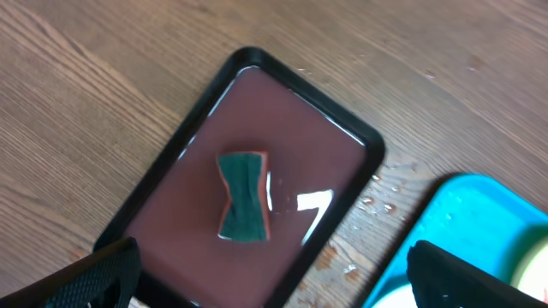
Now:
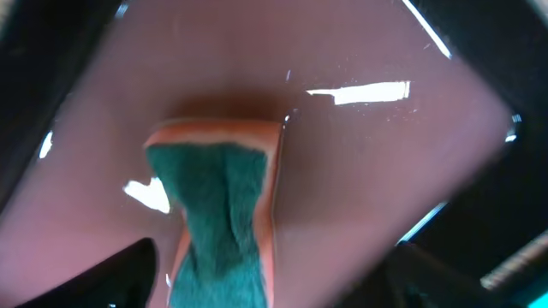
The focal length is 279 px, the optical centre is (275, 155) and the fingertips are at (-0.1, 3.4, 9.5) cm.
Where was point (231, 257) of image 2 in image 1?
[248, 204]
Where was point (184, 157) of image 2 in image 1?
[231, 159]
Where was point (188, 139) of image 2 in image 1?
[234, 153]
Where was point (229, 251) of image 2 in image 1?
[248, 201]
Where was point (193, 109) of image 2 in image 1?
[235, 146]
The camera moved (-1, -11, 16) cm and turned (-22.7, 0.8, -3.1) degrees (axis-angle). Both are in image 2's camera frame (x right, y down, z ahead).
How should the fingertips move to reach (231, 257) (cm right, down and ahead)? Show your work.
In image 1: (248, 204)
Lens distortion: small
Without the rotation = (248, 204) rotated by (22.7, -0.8, 3.1) degrees = (244, 90)
Parallax in y = 90 - 257 = -167 px
Pixels from centre = 90 - 155 = -65 px
Depth = (focal length · move down - pixels from centre · move ahead) / parallax = (279 · (-11) - (-65) · 16) / (-167) = (-3069 - (-1040)) / (-167) = -2029 / (-167) = 12.1 cm
Right of the camera = (x - centre x) · depth / focal length = (231 - 275) · 12.1 / 279 = -1.9 cm
Down from the camera = (y - centre y) · depth / focal length = (257 - 155) · 12.1 / 279 = 4.4 cm
From the fingertips = (right, down, depth) - fingertips = (-1.9, 4.4, 12.1) - (-0.1, 3.4, 9.5) = (-1.8, 1.0, 2.6) cm
Between the fingers? no
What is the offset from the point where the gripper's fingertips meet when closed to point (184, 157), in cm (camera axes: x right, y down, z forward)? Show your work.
In image 1: (231, 159)
Lens distortion: small
Without the rotation = (231, 159) rotated by (22.7, -0.8, 3.1) degrees = (226, 40)
Parallax in y = 40 - 157 = -117 px
Pixels from centre = 40 - 155 = -115 px
Depth = (focal length · move down - pixels from centre · move ahead) / parallax = (279 · (-11) - (-115) · 16) / (-117) = (-3069 - (-1840)) / (-117) = -1229 / (-117) = 10.5 cm
Right of the camera = (x - centre x) · depth / focal length = (184 - 275) · 10.5 / 279 = -3.4 cm
Down from the camera = (y - centre y) · depth / focal length = (157 - 155) · 10.5 / 279 = 0.1 cm
From the fingertips = (right, down, depth) - fingertips = (-3.4, 0.1, 10.5) - (-0.1, 3.4, 9.5) = (-3.3, -3.3, 1.0) cm
Between the fingers? no
